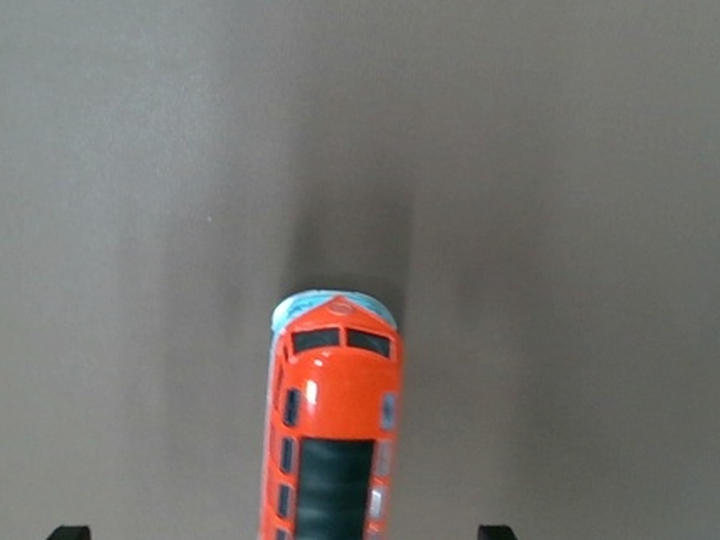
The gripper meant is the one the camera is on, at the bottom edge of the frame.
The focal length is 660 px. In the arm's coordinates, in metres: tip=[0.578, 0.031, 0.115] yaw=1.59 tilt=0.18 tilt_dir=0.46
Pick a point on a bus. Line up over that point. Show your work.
Bus: pixel (331, 461)
Spot straight below the gripper: (282, 417)
Gap right in the image ≈ 0.017 m
Gap up in the image ≈ -0.015 m
Image right, in the arm's axes = (cos(yaw), sin(yaw)) = (cos(1.59), sin(1.59)) = (-0.019, 1.000)
Image up, in the arm's axes = (-sin(yaw), cos(yaw)) = (-1.000, -0.019)
Move = gap right × image right + gap up × image up = 0.017 × (-0.019, 1.000) + (-0.015) × (-1.000, -0.019) = (0.015, 0.017) m
Target = tip + move = (0.578, 0.031) + (0.015, 0.017) = (0.593, 0.048) m
Distance to move = √(0.015² + 0.017²) = 0.023 m
Lined up already (within 0.02 m)? 0.023 ≥ 0.02, so no
